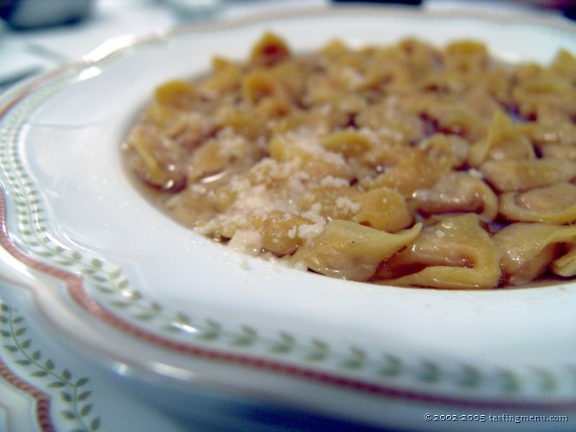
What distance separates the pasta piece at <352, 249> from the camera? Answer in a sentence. The camera is 14.0 cm from the pasta piece at <352, 249>.
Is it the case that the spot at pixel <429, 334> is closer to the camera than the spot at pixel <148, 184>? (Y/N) Y
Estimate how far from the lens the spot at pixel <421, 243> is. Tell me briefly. 14.5 cm.
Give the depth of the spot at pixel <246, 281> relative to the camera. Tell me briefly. Somewhere near 12.7 cm.
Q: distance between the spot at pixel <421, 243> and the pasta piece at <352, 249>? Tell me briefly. Best guess: 1.7 cm.
